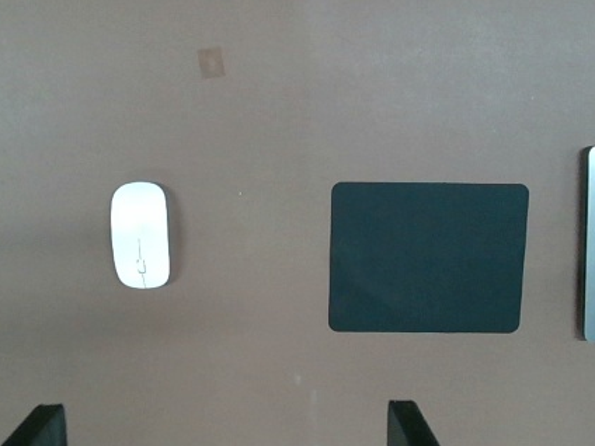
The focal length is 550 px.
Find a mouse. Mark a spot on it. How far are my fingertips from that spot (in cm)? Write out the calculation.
Where the fingertips would meet: at (229, 412), depth ≈ 16.4 cm
Mouse: at (139, 215), depth ≈ 55.9 cm
Forward = object depth − fingertip depth = 55.9 − 16.4 = 39.5 cm
Right of the fingertips ≈ -11.7 cm
Down from the fingertips ≈ -5.3 cm
Total distance = √(forward² + right² + down²) = √(39.5² + (-11.7)² + (-5.3)²) = 41.5 cm
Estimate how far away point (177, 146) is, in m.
0.57
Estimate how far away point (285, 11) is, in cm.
54.5
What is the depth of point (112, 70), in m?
0.56
